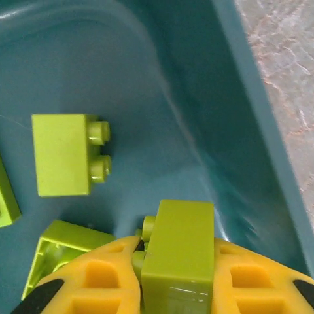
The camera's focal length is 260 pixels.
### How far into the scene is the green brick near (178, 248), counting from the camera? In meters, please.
Somewhere near 0.071 meters.

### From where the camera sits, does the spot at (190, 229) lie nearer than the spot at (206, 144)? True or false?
true

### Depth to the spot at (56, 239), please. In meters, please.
It's about 0.114 meters away.

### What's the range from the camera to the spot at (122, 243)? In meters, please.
It's 0.085 meters away.

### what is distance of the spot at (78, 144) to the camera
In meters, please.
Roughly 0.100 meters.

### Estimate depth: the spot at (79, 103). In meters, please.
Close to 0.127 meters.

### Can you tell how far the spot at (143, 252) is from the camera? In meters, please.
Looks like 0.078 meters.

